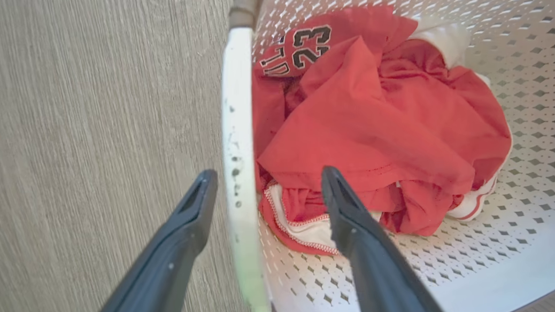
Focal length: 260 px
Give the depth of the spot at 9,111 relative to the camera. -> I'd estimate 21.1 cm.
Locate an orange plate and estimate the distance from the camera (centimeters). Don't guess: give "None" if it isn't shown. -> None
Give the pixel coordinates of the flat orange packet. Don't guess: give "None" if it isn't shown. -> None
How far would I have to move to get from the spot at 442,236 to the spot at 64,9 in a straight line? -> Close to 39.6 cm.
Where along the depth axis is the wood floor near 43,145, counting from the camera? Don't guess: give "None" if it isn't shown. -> Somewhere near 22.0 cm.
